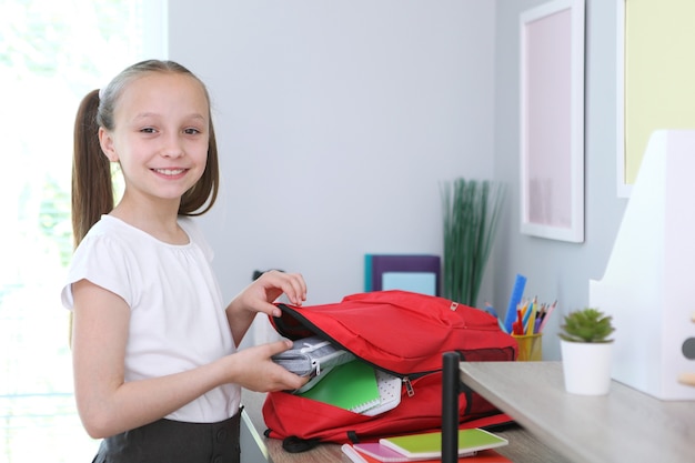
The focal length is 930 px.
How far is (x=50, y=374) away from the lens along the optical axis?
222 cm

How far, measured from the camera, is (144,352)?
48.6 inches

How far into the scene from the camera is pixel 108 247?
4.04 feet

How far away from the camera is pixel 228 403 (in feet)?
4.36

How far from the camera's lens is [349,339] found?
130 cm

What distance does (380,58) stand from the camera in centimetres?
222

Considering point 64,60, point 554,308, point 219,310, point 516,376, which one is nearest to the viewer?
point 516,376

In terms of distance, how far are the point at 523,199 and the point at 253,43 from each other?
2.34ft

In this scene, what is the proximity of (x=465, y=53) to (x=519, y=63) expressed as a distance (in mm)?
186

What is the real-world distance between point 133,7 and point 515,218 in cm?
104

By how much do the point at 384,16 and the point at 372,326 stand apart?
1.10m

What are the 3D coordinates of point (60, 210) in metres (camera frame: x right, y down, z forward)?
(-0.69, -0.05, 2.23)

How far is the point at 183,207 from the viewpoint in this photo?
1.48 meters

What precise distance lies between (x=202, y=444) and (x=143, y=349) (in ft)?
0.53

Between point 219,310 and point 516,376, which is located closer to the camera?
point 516,376

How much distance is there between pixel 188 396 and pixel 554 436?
56 centimetres

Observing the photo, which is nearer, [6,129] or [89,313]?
[89,313]

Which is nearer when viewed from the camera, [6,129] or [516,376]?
[516,376]

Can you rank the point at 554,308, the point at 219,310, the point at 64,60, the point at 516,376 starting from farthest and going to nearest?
1. the point at 64,60
2. the point at 554,308
3. the point at 219,310
4. the point at 516,376

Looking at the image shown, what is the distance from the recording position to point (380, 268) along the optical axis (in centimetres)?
221

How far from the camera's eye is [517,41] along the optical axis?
2117 millimetres

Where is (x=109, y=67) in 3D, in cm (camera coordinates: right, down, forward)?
(-57, -40, 223)

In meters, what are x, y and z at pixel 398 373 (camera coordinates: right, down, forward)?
(0.07, 0.20, 1.33)
